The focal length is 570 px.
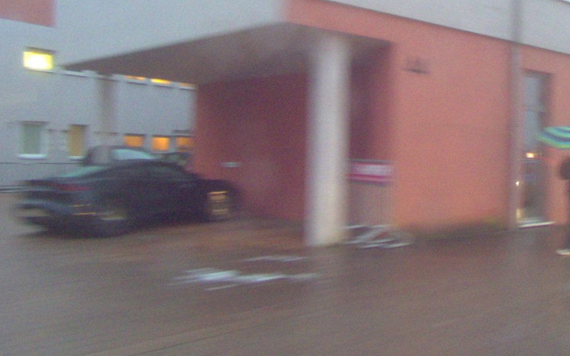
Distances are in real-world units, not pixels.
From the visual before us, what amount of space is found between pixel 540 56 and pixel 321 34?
4.79 m

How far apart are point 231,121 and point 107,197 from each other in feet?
14.6

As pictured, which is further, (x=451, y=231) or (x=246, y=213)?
(x=246, y=213)

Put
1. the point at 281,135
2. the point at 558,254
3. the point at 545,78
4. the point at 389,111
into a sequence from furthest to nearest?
1. the point at 281,135
2. the point at 545,78
3. the point at 389,111
4. the point at 558,254

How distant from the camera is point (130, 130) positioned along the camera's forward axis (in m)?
28.4

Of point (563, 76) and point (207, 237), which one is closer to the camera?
point (207, 237)

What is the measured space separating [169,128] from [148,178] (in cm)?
1955

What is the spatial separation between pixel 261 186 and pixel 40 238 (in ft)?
15.4

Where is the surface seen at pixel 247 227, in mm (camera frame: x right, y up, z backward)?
(-641, -849, -10394)

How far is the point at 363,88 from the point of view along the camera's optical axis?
35.4ft

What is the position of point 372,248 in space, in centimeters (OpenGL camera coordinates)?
(121, -94, -789)

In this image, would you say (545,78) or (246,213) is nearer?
(545,78)

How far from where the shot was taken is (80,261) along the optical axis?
759cm

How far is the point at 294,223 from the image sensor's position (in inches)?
423

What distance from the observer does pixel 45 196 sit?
9609 mm

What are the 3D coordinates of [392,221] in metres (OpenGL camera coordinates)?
(1.65, -0.65, -8.69)

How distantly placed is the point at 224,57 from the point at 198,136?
13.4 feet

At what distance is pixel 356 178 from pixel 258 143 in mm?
4640

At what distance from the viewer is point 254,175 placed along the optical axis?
13099 mm

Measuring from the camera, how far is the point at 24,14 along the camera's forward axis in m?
24.9

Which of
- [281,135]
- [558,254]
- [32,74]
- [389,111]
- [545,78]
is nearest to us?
[558,254]

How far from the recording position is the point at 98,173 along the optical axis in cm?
996

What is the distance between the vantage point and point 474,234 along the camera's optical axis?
9.32 meters
